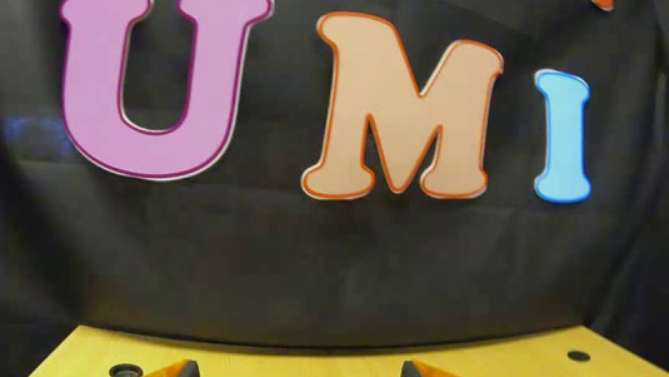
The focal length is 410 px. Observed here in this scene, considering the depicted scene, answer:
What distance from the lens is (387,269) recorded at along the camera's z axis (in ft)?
1.917

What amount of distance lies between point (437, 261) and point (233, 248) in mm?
309

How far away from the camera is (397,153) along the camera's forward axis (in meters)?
0.555

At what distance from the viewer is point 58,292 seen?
1.607 ft

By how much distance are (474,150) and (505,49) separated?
0.647ft

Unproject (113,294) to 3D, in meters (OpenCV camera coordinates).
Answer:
(-0.328, 0.180, 0.512)

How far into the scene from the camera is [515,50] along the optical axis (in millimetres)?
568

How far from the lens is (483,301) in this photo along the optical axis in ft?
2.025

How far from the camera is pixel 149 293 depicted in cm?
52.3

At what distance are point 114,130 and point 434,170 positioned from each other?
0.447 m

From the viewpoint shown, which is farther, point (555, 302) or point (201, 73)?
point (555, 302)

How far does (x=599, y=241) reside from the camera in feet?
2.141

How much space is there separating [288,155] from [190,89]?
162 mm

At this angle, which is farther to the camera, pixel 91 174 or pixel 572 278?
pixel 572 278

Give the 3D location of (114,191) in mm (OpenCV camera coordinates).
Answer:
(-297, 3, 484)

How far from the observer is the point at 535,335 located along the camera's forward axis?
636 mm

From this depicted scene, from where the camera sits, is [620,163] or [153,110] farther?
[620,163]

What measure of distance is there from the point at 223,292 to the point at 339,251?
0.181 m

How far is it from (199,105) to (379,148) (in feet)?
0.818

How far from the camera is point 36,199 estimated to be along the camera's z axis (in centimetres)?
45.8

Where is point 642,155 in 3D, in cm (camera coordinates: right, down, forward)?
(63.8, -7.8, 64.7)
